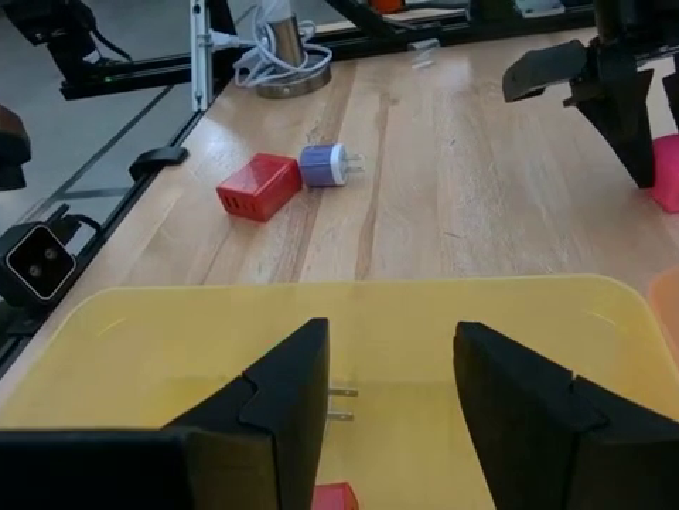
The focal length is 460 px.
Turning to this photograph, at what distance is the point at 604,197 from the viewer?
31.2cm

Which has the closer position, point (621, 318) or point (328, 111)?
point (621, 318)

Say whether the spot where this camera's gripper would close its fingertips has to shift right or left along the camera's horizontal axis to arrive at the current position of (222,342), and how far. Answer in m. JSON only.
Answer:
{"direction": "left", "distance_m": 0.073}

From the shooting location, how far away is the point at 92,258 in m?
0.37

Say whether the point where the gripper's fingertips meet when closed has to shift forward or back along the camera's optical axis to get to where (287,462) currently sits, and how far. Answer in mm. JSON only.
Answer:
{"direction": "back", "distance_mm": 44}

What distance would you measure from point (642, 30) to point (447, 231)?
0.16 m

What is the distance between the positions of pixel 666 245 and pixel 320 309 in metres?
0.21

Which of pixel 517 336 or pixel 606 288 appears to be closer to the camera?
pixel 606 288

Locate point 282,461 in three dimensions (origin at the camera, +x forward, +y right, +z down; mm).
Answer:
(62, -8, 28)

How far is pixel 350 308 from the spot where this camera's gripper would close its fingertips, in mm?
102

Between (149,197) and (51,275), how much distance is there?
124mm

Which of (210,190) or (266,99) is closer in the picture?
(210,190)

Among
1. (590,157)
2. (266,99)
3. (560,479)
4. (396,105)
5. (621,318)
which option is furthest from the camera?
(266,99)

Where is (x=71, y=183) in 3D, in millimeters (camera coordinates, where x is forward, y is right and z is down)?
(2405, -1403, -373)

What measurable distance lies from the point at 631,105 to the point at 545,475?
0.28 meters

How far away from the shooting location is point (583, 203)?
31.1 cm

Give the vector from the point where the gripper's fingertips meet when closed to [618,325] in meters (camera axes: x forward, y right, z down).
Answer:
(0.069, 0.098, 0.008)

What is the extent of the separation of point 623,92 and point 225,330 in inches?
10.54

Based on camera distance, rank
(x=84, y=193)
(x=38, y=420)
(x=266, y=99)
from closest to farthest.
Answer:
(x=38, y=420)
(x=266, y=99)
(x=84, y=193)

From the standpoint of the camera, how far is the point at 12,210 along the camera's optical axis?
229.4cm

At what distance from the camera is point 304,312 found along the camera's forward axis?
0.709ft

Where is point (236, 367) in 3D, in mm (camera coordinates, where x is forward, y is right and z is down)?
(247, -55, 61)

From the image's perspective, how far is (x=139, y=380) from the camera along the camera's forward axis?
0.821 feet

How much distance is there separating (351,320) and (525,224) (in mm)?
159

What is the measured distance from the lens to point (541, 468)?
67 millimetres

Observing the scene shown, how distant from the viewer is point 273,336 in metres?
0.23

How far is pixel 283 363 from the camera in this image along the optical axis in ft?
0.26
